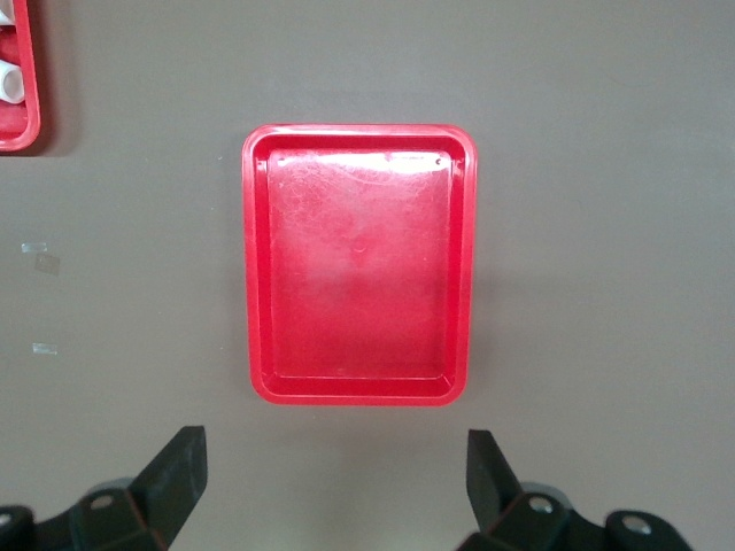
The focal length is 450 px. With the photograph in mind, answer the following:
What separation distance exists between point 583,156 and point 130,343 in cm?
60.8

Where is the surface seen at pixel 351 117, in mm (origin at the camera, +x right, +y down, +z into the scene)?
(-21, -186, 518)

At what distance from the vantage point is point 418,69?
0.507m

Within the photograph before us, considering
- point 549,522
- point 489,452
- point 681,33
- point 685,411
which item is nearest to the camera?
point 549,522

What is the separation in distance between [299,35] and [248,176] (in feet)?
0.562

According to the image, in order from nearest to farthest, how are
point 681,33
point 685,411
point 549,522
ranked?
point 549,522
point 681,33
point 685,411

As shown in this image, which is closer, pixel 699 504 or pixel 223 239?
pixel 223 239

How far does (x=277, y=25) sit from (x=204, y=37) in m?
0.085

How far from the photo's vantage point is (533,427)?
58.1 cm

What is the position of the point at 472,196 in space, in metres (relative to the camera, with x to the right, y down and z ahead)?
(0.116, -0.092, 0.506)

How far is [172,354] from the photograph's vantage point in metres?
0.570

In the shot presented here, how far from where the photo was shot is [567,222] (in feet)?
1.754

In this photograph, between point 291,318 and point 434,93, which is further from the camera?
point 291,318

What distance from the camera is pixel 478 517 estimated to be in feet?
0.433

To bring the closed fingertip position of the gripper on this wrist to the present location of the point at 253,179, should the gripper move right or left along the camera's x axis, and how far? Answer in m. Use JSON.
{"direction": "left", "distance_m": 0.122}

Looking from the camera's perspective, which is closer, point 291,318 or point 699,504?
point 291,318

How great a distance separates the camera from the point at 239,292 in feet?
1.822

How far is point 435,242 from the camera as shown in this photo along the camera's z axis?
54.1 centimetres

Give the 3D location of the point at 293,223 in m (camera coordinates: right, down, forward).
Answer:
(-0.093, -0.065, 0.539)

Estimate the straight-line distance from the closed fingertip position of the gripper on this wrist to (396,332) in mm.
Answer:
399

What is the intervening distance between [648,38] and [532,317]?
345mm

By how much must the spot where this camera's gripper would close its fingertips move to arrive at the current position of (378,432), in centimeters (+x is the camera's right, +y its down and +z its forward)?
(2.1, 14.4, 42.1)

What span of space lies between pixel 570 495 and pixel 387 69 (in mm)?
596

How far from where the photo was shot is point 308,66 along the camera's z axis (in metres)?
0.509

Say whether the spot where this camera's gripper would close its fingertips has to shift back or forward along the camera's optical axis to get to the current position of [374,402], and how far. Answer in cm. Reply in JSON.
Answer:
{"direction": "forward", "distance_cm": 38.2}

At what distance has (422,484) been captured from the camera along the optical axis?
1.957 feet

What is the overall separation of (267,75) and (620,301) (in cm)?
50.7
